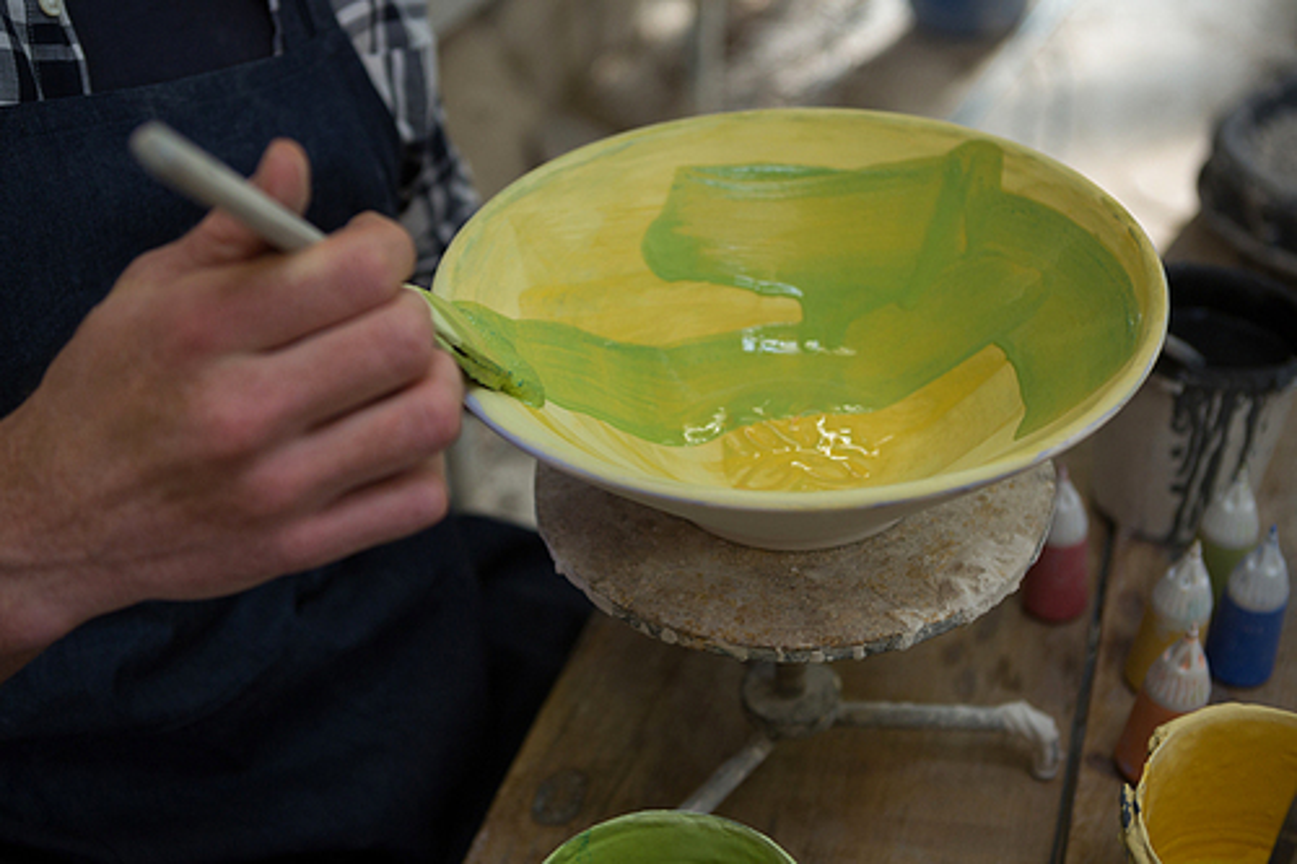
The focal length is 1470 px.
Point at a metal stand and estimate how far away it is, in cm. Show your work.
Pixel: (808, 605)
Edges: (559, 569), (994, 605)
Apparent span = √((994 − 559)² + (605 − 569)²) = 436 px
Real span ≈ 15.4 cm
Distance from the camera = focal length × real span ÷ apparent span = 1470 × 15.4 ÷ 436 = 51.9 cm
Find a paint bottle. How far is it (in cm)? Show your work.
Pixel: (1251, 618)
Edges: (1233, 686), (1274, 528)
Apparent span = √((1274 − 1233)² + (686 − 528)²) = 163 px
Real span ≈ 6.5 cm
Distance from the camera = focal length × real span ÷ apparent span = 1470 × 6.5 ÷ 163 = 58.6 cm
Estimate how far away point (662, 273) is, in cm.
59.8
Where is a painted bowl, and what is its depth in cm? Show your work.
Pixel: (808, 317)
Edges: (444, 297), (1166, 312)
Apparent span = √((1166 − 444)² + (312 − 297)²) = 722 px
Real span ≈ 28.1 cm
Distance from the camera = focal length × real span ÷ apparent span = 1470 × 28.1 ÷ 722 = 57.2 cm
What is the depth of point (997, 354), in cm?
54.8
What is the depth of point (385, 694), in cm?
66.0
